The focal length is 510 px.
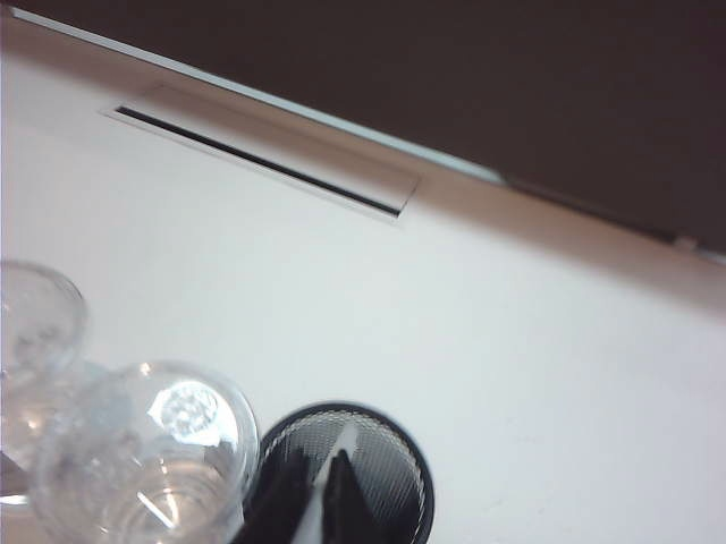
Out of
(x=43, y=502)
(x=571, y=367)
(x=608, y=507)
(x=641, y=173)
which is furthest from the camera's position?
(x=641, y=173)

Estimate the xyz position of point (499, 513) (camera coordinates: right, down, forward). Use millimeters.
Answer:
(87, 163, 348)

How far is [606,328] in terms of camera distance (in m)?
0.50

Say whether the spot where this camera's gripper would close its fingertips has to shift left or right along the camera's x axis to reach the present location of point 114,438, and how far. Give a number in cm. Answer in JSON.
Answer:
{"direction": "left", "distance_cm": 10.4}

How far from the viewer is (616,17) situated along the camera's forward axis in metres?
0.49

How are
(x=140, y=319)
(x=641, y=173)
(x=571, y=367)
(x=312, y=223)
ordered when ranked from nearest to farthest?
(x=140, y=319) → (x=571, y=367) → (x=312, y=223) → (x=641, y=173)

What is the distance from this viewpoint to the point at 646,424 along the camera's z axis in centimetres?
42.4

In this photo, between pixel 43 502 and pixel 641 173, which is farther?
pixel 641 173

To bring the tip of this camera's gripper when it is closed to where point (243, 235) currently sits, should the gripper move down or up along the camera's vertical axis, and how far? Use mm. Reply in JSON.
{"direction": "up", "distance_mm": 72}

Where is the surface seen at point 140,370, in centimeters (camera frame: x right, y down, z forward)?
(-11.3, 4.9, 25.5)

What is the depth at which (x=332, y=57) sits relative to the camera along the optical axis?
0.63m

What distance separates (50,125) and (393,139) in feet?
1.34

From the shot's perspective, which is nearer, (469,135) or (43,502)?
(43,502)

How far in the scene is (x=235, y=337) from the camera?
0.41 meters

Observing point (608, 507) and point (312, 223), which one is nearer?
point (608, 507)

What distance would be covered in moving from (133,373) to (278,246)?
26.2cm

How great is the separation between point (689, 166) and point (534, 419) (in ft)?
1.13

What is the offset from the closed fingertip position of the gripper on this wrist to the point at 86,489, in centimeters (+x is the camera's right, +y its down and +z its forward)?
(-10.9, 5.4, 11.9)

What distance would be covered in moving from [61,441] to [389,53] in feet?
1.71

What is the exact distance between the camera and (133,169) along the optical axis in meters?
0.55

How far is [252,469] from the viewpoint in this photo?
0.755 ft

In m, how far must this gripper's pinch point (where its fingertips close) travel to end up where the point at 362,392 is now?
0.31

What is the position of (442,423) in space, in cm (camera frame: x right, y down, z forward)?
(5.5, 11.5, 39.0)

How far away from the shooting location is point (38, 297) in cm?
25.2

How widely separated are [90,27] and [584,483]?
0.84 metres

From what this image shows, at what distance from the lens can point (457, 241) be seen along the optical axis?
557 mm
